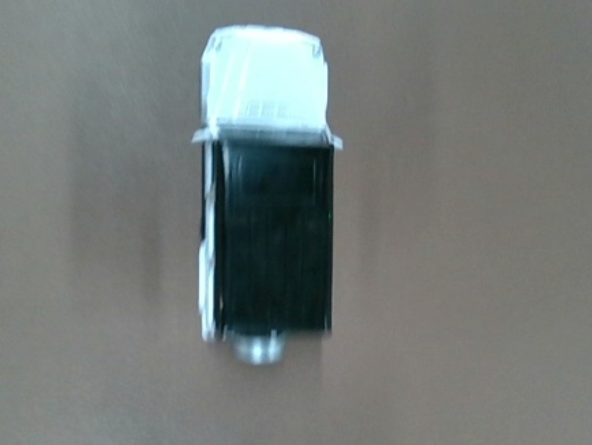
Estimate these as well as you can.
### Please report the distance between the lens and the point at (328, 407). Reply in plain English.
The camera depth at the point at (328, 407) is 23.6 cm.

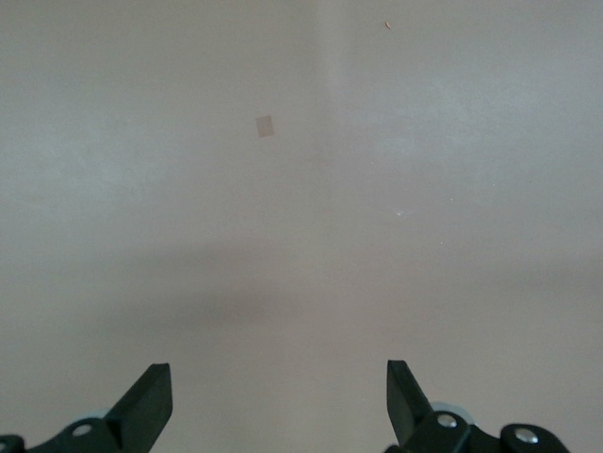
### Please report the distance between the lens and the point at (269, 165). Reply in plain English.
The camera depth at the point at (269, 165) is 56.3 cm.

